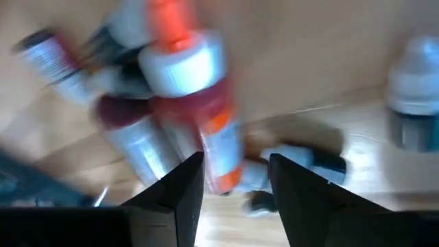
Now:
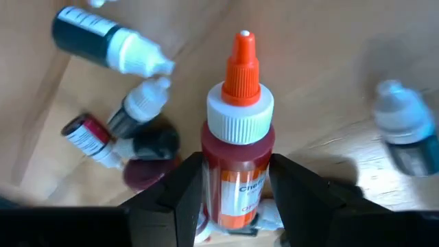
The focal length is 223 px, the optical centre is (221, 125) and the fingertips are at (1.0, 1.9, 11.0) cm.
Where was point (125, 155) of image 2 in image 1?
[100, 88]
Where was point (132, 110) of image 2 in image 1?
[117, 33]
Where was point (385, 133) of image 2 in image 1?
[397, 100]
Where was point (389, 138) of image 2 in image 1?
[401, 106]
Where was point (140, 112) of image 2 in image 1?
[126, 37]
